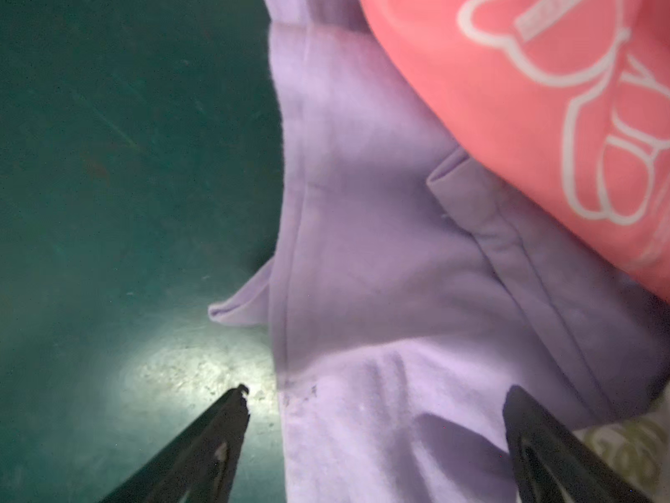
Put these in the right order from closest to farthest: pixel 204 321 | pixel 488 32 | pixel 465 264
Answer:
pixel 488 32 → pixel 465 264 → pixel 204 321

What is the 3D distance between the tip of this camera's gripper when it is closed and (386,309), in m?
0.032

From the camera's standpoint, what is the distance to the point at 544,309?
9.7 centimetres

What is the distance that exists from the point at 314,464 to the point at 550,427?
0.094m

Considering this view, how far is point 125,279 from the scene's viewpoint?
12.4cm

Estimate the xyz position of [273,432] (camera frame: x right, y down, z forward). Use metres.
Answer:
(-0.026, 0.075, 0.130)

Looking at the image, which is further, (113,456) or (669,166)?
(113,456)

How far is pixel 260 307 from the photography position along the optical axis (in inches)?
4.58

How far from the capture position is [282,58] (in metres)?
0.097

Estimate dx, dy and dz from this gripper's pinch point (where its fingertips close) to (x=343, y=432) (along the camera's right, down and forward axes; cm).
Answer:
(-0.5, 2.1, 2.2)

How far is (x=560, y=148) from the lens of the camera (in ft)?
0.240

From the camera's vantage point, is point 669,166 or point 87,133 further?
point 87,133

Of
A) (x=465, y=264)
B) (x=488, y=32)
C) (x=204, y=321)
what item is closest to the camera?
(x=488, y=32)

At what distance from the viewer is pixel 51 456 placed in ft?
0.466

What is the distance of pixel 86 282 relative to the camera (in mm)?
125

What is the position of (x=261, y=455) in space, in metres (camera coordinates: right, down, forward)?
(-0.032, 0.085, 0.133)

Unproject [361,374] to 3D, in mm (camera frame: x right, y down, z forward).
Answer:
(11, 46, 115)

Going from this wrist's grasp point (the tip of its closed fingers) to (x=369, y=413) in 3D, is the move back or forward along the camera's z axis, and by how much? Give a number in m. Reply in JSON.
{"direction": "forward", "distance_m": 0.019}

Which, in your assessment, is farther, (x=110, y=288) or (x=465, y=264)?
(x=110, y=288)

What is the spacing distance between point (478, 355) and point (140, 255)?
138mm

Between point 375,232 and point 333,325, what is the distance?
3.7cm

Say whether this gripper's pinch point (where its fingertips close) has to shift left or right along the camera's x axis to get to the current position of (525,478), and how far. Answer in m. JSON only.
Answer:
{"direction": "right", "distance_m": 0.045}

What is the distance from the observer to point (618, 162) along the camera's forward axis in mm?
74

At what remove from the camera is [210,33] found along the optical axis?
4.08 inches

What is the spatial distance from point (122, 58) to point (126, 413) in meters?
0.133

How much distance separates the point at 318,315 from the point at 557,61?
0.103m

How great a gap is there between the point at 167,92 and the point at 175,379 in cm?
10.7
